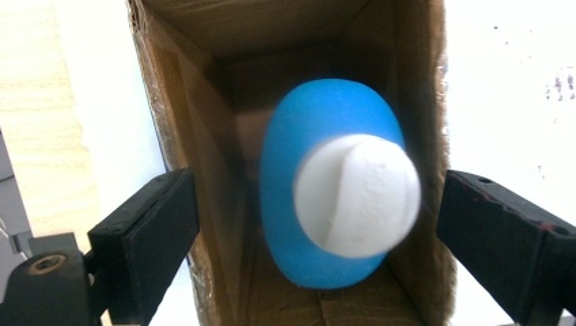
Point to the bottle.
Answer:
(319, 136)

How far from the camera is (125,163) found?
10.65 inches

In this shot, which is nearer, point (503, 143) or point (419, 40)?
point (419, 40)

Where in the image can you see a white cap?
(356,196)

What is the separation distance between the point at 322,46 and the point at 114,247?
0.236m

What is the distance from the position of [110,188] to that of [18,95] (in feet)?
0.390

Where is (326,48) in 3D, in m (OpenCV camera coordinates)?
(0.034, -0.100, 0.254)

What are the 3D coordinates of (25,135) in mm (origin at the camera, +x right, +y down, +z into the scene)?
(-247, -27, 276)

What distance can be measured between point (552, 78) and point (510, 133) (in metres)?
0.059

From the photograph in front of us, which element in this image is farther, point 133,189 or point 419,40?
point 133,189

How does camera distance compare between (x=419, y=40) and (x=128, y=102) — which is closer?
(x=419, y=40)

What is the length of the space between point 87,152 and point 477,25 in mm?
371

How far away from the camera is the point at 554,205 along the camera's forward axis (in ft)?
0.927

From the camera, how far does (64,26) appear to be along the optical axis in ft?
0.837

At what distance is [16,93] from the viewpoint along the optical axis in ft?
0.886

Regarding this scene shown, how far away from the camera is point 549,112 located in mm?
268

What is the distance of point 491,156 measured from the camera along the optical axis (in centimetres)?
27.3

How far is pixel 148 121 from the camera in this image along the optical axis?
265 millimetres

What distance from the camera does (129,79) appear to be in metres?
0.260
